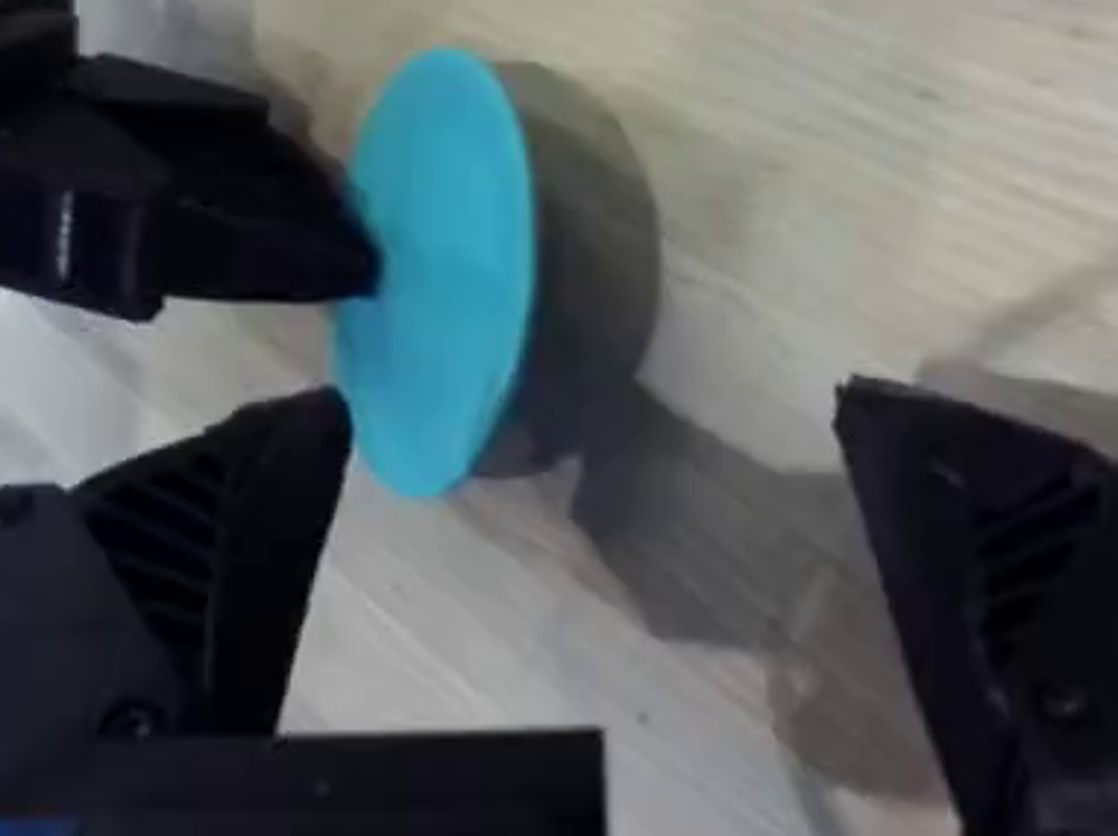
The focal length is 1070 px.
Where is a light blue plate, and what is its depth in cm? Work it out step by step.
Location: (432, 338)
Opposite edges: (412, 495), (465, 55)
Span in the image = √((465 - 412)² + (495 - 55)²) = 443 px
True span ≈ 11.3 cm
Distance from the camera = focal length · true span / span in the image = 1070 · 11.3 / 443 = 27.3 cm
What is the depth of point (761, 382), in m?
0.257
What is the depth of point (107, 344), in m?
0.386
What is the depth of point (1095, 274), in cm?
21.9
